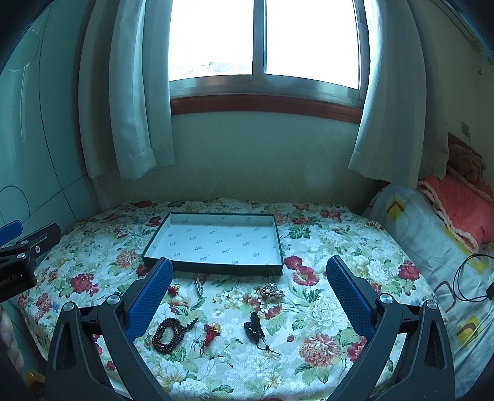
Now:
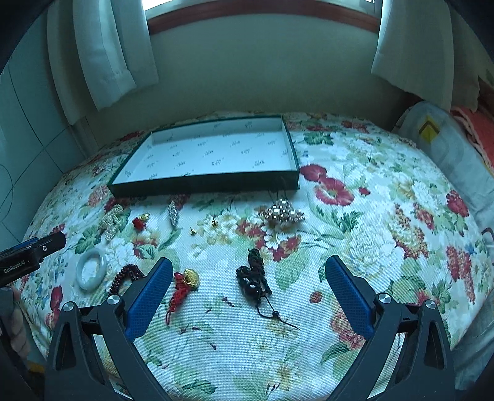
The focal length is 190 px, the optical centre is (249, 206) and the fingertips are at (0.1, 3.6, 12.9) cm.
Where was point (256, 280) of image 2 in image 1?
[255, 329]
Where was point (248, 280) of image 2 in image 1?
[251, 329]
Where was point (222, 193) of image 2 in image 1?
[231, 275]
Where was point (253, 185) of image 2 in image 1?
[252, 272]
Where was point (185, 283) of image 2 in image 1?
[213, 330]
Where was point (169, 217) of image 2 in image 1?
[196, 289]
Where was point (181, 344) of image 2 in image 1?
[210, 365]
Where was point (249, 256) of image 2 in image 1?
[251, 316]
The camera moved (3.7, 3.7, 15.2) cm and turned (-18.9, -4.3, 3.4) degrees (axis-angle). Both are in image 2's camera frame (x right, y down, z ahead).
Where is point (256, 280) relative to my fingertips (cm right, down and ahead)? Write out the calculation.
In image 1: (255, 329)
Lens distortion: too large to triangulate
Depth by eye ≈ 17.3 cm
Right of the camera ≈ 0.7 cm
Down from the camera ≈ 7.2 cm
Offset = (right, down, depth) − fingertips = (0.7, 7.2, 17.3) − (0.1, 3.6, 12.9) = (0.6, 3.6, 4.4) cm
If I closed now, would that point be between the fingertips? no
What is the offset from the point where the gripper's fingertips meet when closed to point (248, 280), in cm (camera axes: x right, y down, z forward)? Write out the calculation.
In image 1: (251, 329)
Lens distortion: too large to triangulate
Depth by eye ≈ 17.4 cm
Right of the camera ≈ 0.0 cm
Down from the camera ≈ 7.1 cm
Offset = (right, down, depth) − fingertips = (0.0, 7.1, 17.4) − (0.1, 3.6, 12.9) = (-0.1, 3.5, 4.5) cm
If I closed now, would that point be between the fingertips? no
